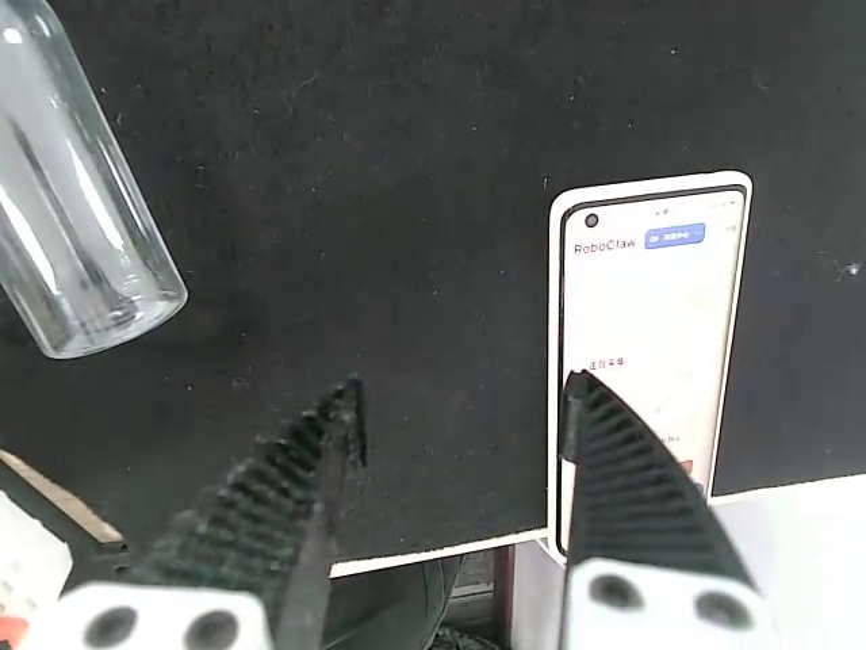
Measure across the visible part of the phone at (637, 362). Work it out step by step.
Real span ≈ 7.3 cm
Edges: (549, 362), (729, 363)
Span in pixels = √((729 − 549)² + (363 − 362)²) = 180 px
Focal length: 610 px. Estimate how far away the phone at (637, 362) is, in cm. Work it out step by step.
Depth = focal length × real span / span in pixels = 610 × 7.3 / 180 = 24.7 cm
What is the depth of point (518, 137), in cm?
19.9
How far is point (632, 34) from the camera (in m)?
0.193
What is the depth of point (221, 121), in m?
0.183
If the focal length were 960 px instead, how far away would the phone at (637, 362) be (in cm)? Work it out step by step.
Depth = focal length × real span / span in pixels = 960 × 7.3 / 180 = 38.9 cm
